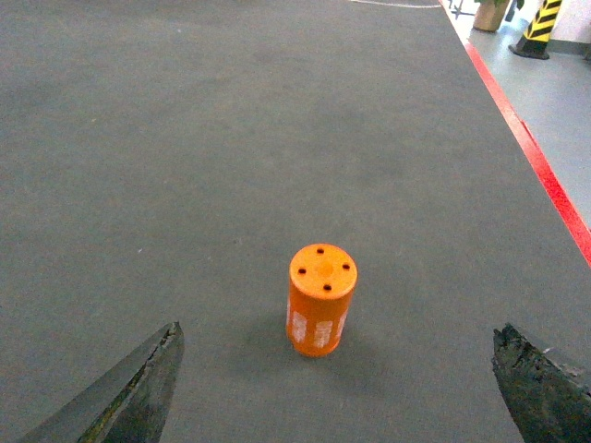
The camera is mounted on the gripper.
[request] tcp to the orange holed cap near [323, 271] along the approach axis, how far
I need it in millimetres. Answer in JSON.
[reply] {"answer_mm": 105}
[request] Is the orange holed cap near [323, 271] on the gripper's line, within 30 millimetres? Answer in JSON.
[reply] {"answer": false}
